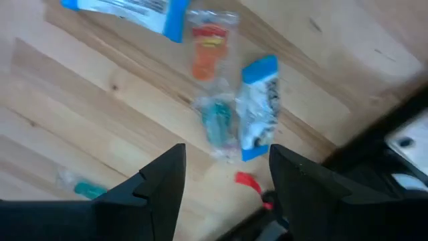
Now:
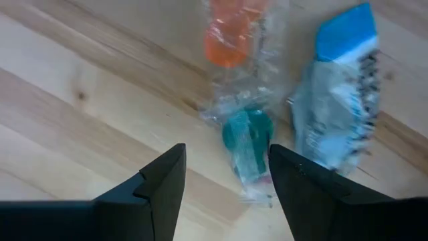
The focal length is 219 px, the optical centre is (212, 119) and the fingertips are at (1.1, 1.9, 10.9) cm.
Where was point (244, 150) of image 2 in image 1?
[214, 127]
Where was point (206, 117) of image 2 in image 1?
[193, 107]
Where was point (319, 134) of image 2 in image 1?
[252, 119]
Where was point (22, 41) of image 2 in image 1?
[82, 52]
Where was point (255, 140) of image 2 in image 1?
[220, 121]
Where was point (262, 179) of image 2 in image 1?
[223, 145]
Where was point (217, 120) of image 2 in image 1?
[199, 109]
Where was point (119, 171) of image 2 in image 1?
[134, 137]
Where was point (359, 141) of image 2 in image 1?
[270, 124]
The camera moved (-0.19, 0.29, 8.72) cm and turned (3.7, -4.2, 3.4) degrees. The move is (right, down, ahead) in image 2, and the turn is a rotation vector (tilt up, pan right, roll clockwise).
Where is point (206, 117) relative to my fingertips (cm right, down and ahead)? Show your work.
Same point in image 1: (193, 107)
Lens distortion: small
With the camera's turn undone = (193, 107) rotated by (-3.7, 4.2, -3.4) degrees = (209, 122)
Shift in y = 122 − 117 = 5 px, too small to triangulate
Depth ≈ 11.7 cm
Right of the camera = (x − centre x) × depth / focal length = (206 − 212) × 11.7 / 219 = -0.3 cm
Down from the camera = (y − centre y) × depth / focal length = (117 − 119) × 11.7 / 219 = -0.1 cm
From the fingertips = (right, down, depth) − fingertips = (-0.3, -0.1, 11.7) − (1.1, 1.9, 10.9) = (-1.4, -2.0, 0.8) cm
Between the fingers? maybe
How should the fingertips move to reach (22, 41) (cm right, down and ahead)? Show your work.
Same point in image 1: (82, 52)
Lens distortion: small
With the camera's turn undone = (82, 52) rotated by (-3.7, 4.2, -3.4) degrees = (102, 76)
Shift in x = 102 − 22 = 80 px
Pixels from centre = 102 − 212 = -110 px
Depth = (focal length × move right − pixels from centre × move ahead) / shift = (219 × (-0.19) − (-110) × 8.72) / 80 = (-41.61 − (-959.2)) / 80 = 917.59 / 80 = 11.5 cm
Right of the camera ≈ -10.2 cm
Down from the camera ≈ -4.1 cm
From the fingertips = (right, down, depth) − fingertips = (-10.2, -4.1, 11.5) − (1.1, 1.9, 10.9) = (-11.3, -6.0, 0.6) cm
Between the fingers? no
